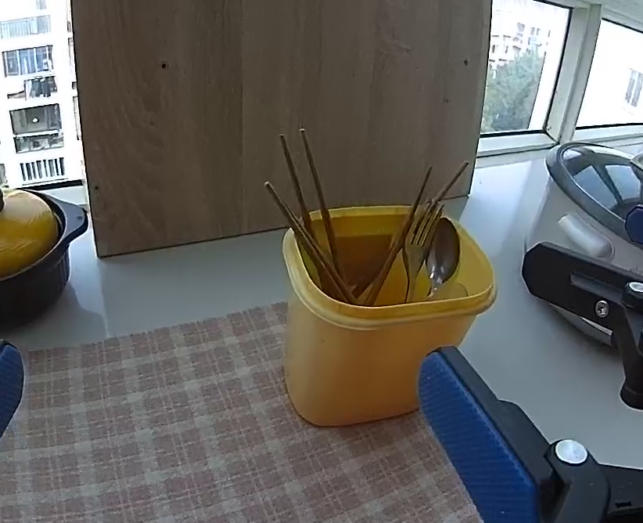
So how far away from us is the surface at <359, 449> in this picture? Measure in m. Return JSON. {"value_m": 0.362}
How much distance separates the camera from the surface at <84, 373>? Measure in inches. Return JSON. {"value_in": 14.5}
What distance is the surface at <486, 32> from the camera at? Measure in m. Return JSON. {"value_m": 0.611}
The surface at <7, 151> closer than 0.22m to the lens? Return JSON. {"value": false}
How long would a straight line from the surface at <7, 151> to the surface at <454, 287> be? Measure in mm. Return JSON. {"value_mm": 533}
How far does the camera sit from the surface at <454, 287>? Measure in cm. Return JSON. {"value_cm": 36.6}
